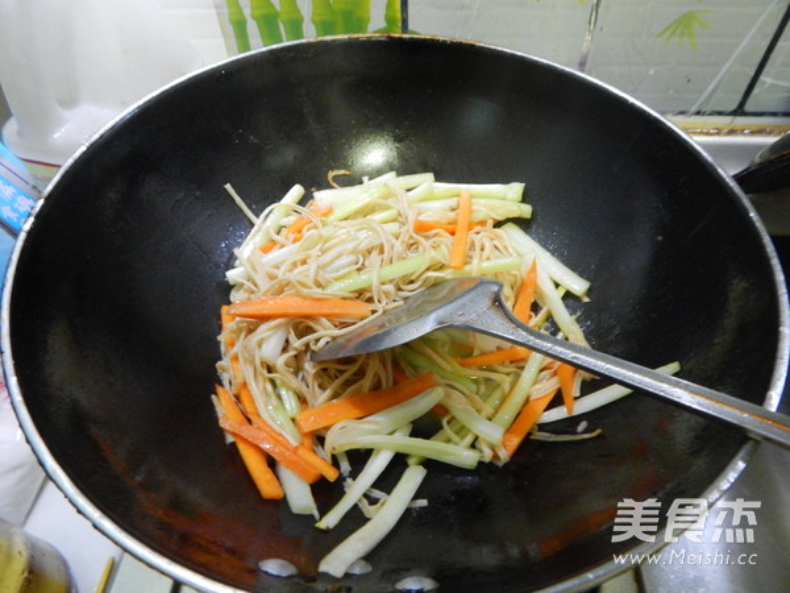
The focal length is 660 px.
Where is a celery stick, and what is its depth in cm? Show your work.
Pixel: (416, 448)
Edge pixels: (339, 446), (479, 457)
Apparent size = sqrt((479 - 339)^2 + (457 - 446)^2) = 140 px
Actual size ≈ 5.8 cm
Distance from the camera = focal length * actual size / apparent size = 660 * 5.8 / 140 = 27.3 cm
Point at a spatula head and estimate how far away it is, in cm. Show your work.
Pixel: (415, 318)
Edge pixels: (311, 359), (499, 282)
Apparent size = sqrt((499 - 311)^2 + (359 - 282)^2) = 203 px
Actual size ≈ 8.1 cm
Distance from the camera = focal length * actual size / apparent size = 660 * 8.1 / 203 = 26.3 cm
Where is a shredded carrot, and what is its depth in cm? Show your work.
Pixel: (298, 307)
Edge pixels: (228, 307), (369, 307)
Apparent size = 369 - 228 = 141 px
Actual size ≈ 6.2 cm
Distance from the camera = focal length * actual size / apparent size = 660 * 6.2 / 141 = 29.0 cm
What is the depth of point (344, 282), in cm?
30.7
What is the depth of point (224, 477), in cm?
26.1
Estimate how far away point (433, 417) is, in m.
0.293
